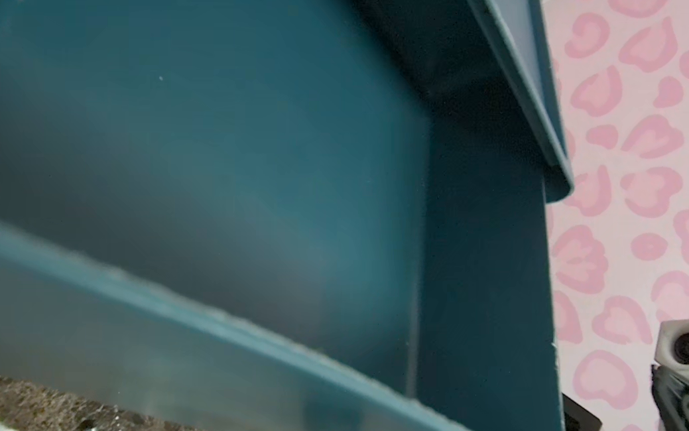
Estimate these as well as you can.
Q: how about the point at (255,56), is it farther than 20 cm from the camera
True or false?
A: false
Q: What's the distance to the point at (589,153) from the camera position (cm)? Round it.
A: 64 cm
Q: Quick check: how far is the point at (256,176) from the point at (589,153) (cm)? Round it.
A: 63 cm
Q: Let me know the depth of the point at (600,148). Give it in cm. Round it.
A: 63 cm
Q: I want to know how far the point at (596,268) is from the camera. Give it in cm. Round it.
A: 62 cm
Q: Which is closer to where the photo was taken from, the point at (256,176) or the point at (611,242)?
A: the point at (256,176)
